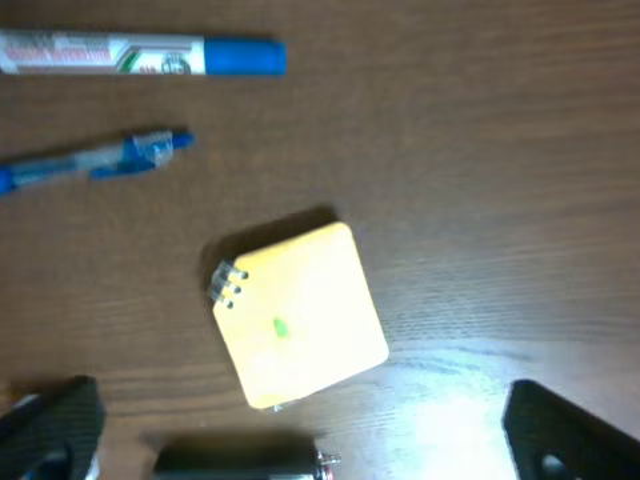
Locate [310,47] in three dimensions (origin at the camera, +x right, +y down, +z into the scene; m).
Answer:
(-0.005, -0.099, 0.221)

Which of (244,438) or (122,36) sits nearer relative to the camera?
(122,36)

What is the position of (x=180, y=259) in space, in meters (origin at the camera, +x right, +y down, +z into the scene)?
(-0.074, 0.010, 0.228)

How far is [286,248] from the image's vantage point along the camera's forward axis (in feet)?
0.724

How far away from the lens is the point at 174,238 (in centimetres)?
22.5

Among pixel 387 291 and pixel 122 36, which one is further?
pixel 387 291

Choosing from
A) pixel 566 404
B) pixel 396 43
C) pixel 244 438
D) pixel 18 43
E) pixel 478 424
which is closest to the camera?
pixel 566 404

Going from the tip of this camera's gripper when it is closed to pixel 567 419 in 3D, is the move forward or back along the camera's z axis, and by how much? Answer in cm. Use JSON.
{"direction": "back", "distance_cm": 1.9}

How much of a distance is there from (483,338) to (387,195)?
10.5cm

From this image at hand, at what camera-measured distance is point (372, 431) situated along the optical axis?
0.851 ft

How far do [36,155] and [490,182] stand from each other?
23.9 cm

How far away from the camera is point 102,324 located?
0.227m

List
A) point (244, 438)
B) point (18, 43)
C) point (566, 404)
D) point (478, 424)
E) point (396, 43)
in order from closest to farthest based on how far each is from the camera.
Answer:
point (566, 404), point (18, 43), point (396, 43), point (244, 438), point (478, 424)

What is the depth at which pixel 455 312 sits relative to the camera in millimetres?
255

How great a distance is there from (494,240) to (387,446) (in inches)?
5.43

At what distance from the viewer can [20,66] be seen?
7.57 inches

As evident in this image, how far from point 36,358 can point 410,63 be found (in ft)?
0.830

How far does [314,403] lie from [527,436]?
17.8 cm

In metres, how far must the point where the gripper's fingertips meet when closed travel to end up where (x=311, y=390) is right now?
0.146

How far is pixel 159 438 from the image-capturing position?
0.241 meters

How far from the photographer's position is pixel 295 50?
0.721 feet

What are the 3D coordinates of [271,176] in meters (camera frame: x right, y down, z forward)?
(-0.026, -0.033, 0.228)

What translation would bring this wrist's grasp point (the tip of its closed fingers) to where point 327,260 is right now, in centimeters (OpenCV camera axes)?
(0.7, -2.4, 13.0)

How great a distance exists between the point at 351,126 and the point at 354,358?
0.407 feet

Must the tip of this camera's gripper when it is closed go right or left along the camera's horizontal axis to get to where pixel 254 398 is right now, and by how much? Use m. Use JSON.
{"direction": "left", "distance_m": 0.032}

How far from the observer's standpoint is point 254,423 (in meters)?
0.248

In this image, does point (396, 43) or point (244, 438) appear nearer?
point (396, 43)
